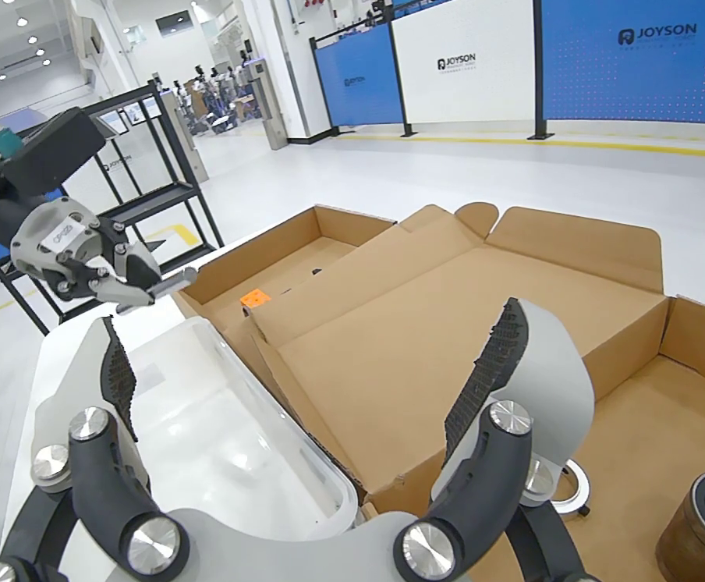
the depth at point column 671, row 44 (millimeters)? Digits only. 2071
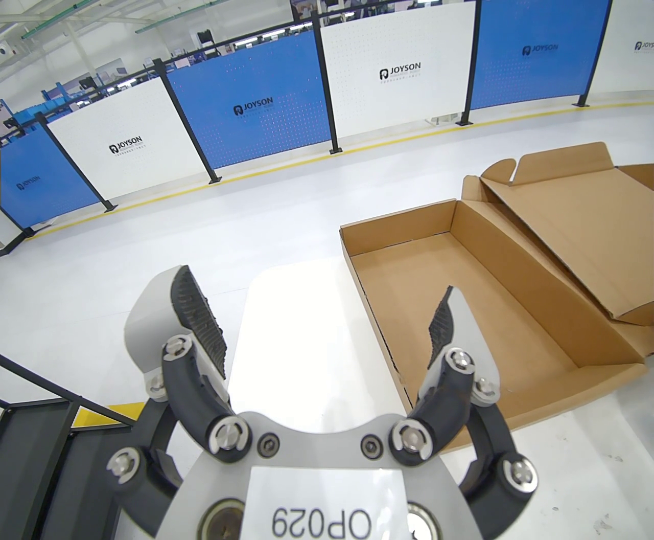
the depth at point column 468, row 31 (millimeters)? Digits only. 1916
